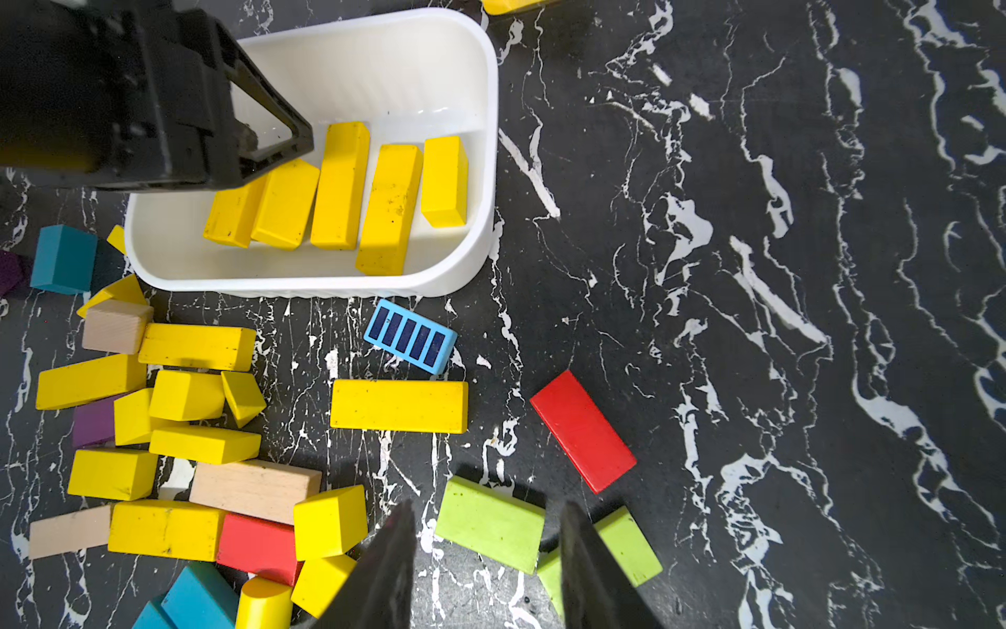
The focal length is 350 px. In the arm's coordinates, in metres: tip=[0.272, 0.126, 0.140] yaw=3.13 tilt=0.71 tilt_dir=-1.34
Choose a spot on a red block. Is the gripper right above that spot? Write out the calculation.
Red block: at (599, 453)
Spot straight below the gripper: (531, 454)
Offset right in the image ≈ 0.040 m
Offset up in the image ≈ 0.003 m
Image right, in the arm's axes = (cos(yaw), sin(yaw)) = (cos(3.13), sin(3.13)) = (-1.000, 0.012)
Image up, in the arm's axes = (-sin(yaw), cos(yaw)) = (-0.012, -1.000)
Move = offset right * image right + offset up * image up = 0.040 * (-1.000, 0.012) + 0.003 * (-0.012, -1.000) = (-0.040, -0.003) m
Goal = tip + move = (0.272, 0.126) + (-0.040, -0.003) = (0.232, 0.123) m
Distance to move = sqrt((-0.040)^2 + (-0.003)^2) = 0.040 m
Lined up (within 0.02 m)? 0.040 >= 0.02, so no
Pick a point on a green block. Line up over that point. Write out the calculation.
Green block: at (490, 522)
Spot straight below the gripper: (531, 454)
Offset right in the image ≈ -0.023 m
Offset up in the image ≈ -0.034 m
Image right, in the arm's axes = (cos(yaw), sin(yaw)) = (cos(3.13), sin(3.13)) = (-1.000, 0.012)
Image up, in the arm's axes = (-sin(yaw), cos(yaw)) = (-0.012, -1.000)
Move = offset right * image right + offset up * image up = -0.023 * (-1.000, 0.012) + (-0.034) * (-0.012, -1.000) = (0.023, 0.034) m
Goal = tip + move = (0.272, 0.126) + (0.023, 0.034) = (0.295, 0.160) m
Distance to move = sqrt(0.023^2 + 0.034^2) = 0.041 m
Lined up already (within 0.02 m)? 0.041 >= 0.02, so no
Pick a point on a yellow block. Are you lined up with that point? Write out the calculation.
Yellow block: at (400, 160)
Spot straight below the gripper: (531, 454)
Offset right in the image ≈ -0.088 m
Offset up in the image ≈ 0.188 m
Image right, in the arm's axes = (cos(yaw), sin(yaw)) = (cos(3.13), sin(3.13)) = (-1.000, 0.012)
Image up, in the arm's axes = (-sin(yaw), cos(yaw)) = (-0.012, -1.000)
Move = offset right * image right + offset up * image up = -0.088 * (-1.000, 0.012) + 0.188 * (-0.012, -1.000) = (0.086, -0.189) m
Goal = tip + move = (0.272, 0.126) + (0.086, -0.189) = (0.358, -0.063) m
Distance to move = sqrt(0.086^2 + (-0.189)^2) = 0.208 m
Lined up (within 0.02 m)? 0.208 >= 0.02, so no
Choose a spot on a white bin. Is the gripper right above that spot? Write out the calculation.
White bin: at (396, 71)
Spot straight below the gripper: (531, 454)
Offset right in the image ≈ -0.086 m
Offset up in the image ≈ 0.240 m
Image right, in the arm's axes = (cos(yaw), sin(yaw)) = (cos(3.13), sin(3.13)) = (-1.000, 0.012)
Image up, in the arm's axes = (-sin(yaw), cos(yaw)) = (-0.012, -1.000)
Move = offset right * image right + offset up * image up = -0.086 * (-1.000, 0.012) + 0.240 * (-0.012, -1.000) = (0.083, -0.241) m
Goal = tip + move = (0.272, 0.126) + (0.083, -0.241) = (0.355, -0.115) m
Distance to move = sqrt(0.083^2 + (-0.241)^2) = 0.255 m
Lined up (within 0.02 m)? 0.255 >= 0.02, so no
